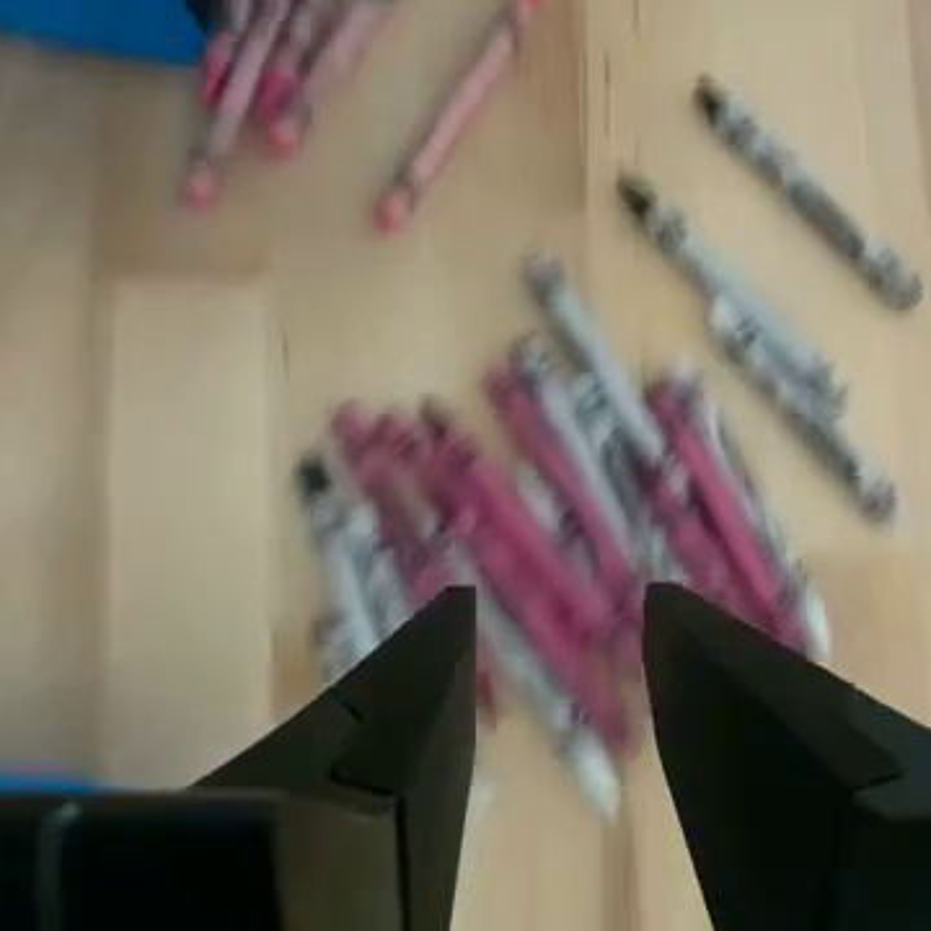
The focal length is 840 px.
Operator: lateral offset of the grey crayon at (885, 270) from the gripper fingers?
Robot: My estimate is 11 cm right.
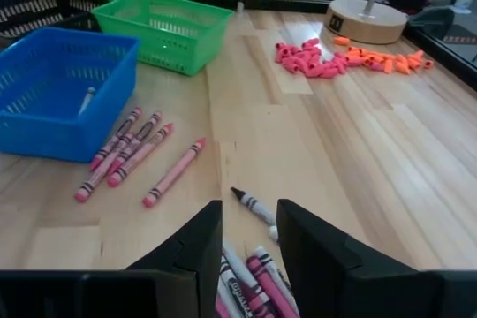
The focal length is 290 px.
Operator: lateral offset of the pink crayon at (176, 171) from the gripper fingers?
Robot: My estimate is 5 cm left.
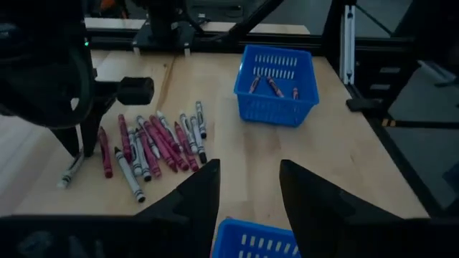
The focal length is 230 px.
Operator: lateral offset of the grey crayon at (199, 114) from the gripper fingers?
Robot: My estimate is 6 cm left.
